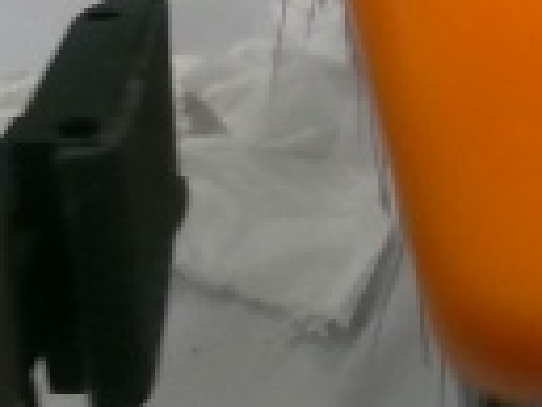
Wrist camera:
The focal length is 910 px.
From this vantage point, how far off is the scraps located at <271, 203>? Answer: Estimated at 192mm.
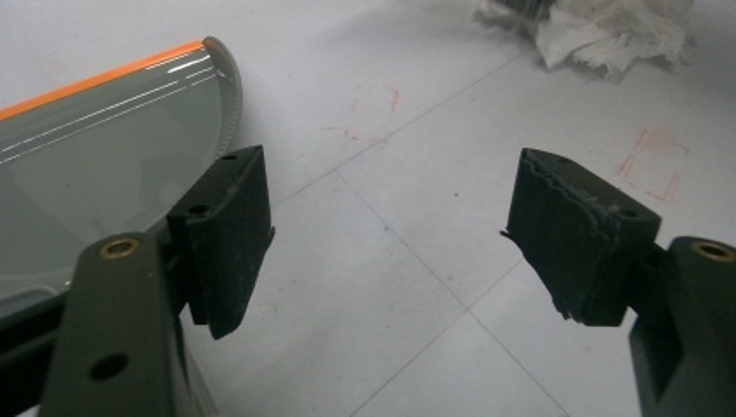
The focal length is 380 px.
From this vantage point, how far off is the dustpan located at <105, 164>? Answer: Estimated at 189mm.
